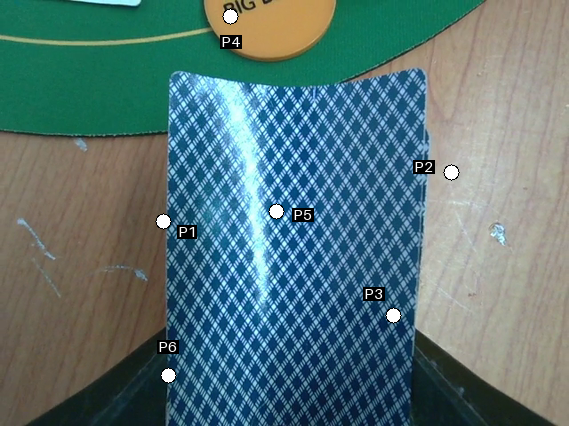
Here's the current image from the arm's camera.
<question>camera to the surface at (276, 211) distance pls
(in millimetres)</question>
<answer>Around 75 mm.</answer>
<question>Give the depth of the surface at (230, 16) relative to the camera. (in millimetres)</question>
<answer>Around 126 mm.</answer>
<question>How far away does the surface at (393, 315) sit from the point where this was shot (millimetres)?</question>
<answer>Around 74 mm.</answer>
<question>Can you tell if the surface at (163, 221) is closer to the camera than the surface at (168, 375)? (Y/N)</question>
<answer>N.</answer>
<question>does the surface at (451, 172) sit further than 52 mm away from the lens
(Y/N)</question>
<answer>Y.</answer>
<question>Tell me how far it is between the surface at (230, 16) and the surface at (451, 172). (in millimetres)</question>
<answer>Around 98 mm.</answer>
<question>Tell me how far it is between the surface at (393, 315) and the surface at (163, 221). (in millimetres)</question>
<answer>Around 86 mm.</answer>
